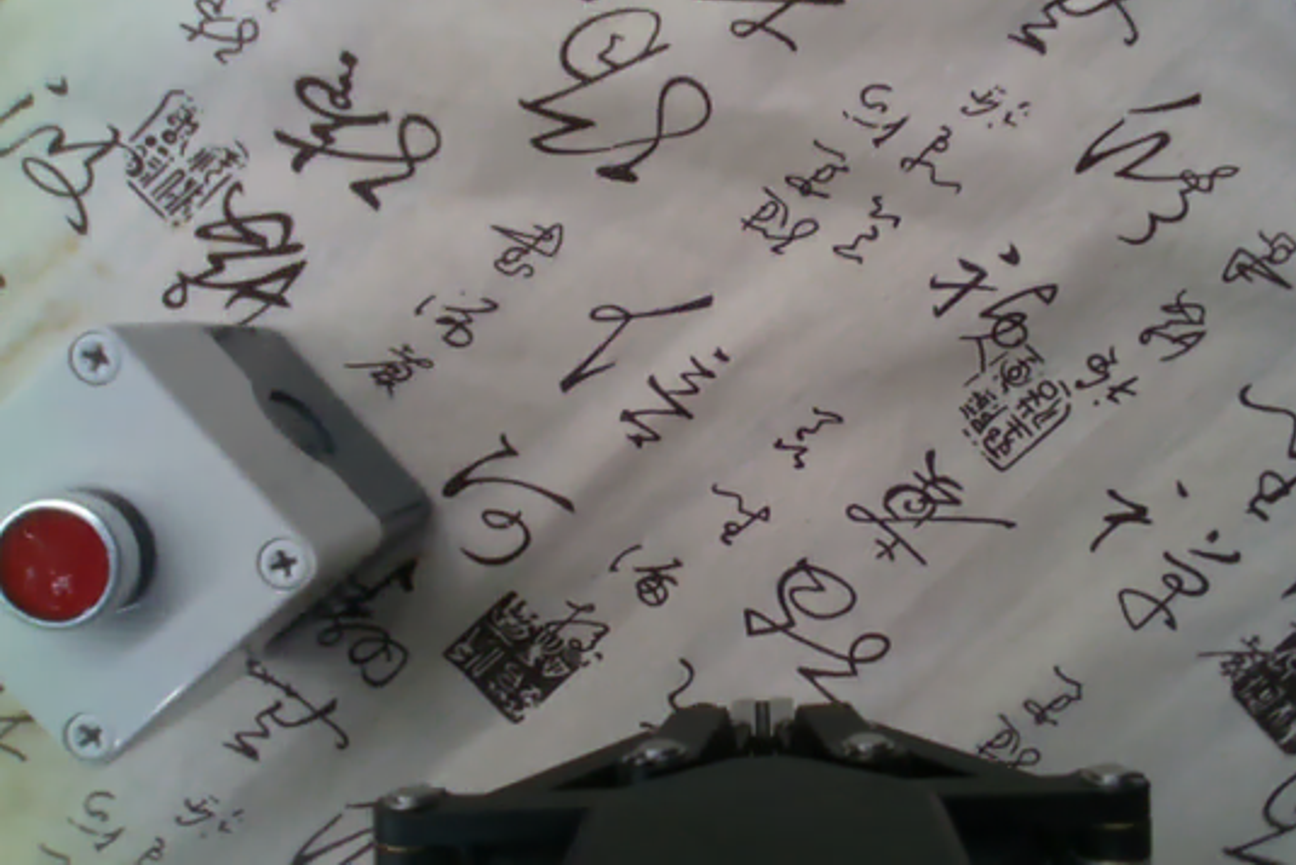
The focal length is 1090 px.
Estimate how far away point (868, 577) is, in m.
0.32
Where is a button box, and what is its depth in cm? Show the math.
Location: (168, 539)
Opposite edges: (55, 373), (256, 641)
Size in pixels = √((256 - 55)² + (641 - 373)²) = 335 px
Actual size ≈ 7.1 cm
Depth = focal length × actual size / size in pixels = 1090 × 7.1 / 335 = 23.1 cm
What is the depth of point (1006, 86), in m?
0.31
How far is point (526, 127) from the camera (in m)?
0.31
